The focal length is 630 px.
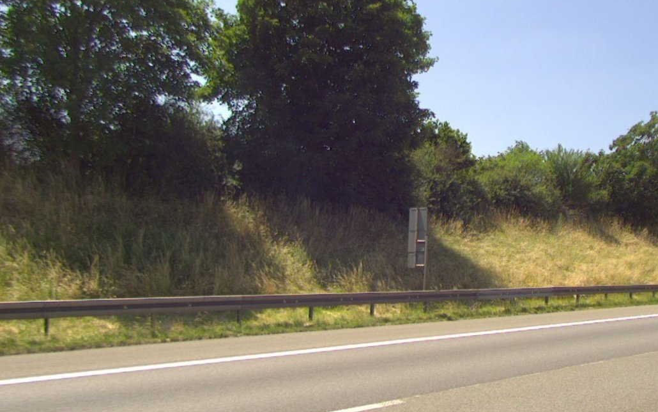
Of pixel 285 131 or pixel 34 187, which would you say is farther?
pixel 285 131

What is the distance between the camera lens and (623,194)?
44.6m

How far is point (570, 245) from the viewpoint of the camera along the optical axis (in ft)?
112

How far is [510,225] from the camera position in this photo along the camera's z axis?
3470 centimetres

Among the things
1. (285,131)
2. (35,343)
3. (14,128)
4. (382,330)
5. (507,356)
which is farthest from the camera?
(285,131)

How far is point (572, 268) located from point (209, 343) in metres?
23.8

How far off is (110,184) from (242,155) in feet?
18.1

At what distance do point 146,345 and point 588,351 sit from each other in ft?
25.7

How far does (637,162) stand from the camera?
44103 mm

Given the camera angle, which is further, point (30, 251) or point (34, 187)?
point (34, 187)

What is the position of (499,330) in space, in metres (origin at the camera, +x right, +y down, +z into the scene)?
(4.00, 2.79, 14.48)

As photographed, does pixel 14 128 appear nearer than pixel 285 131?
Yes

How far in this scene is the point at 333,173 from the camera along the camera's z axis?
94.2 ft

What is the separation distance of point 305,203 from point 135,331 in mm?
14833

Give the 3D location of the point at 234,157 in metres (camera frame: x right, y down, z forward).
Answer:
(-3.76, -1.86, 26.10)

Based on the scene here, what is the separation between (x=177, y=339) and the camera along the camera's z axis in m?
12.5

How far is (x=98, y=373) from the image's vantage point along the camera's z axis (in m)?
8.68

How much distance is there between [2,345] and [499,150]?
37.4 m

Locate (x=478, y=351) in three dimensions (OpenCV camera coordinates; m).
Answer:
(2.58, 2.41, 10.62)

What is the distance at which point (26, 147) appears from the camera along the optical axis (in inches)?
863

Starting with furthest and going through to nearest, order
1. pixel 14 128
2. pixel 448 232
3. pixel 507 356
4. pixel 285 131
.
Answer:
pixel 448 232
pixel 285 131
pixel 14 128
pixel 507 356

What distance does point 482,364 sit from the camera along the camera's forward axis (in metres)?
9.14

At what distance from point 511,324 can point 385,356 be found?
256 inches
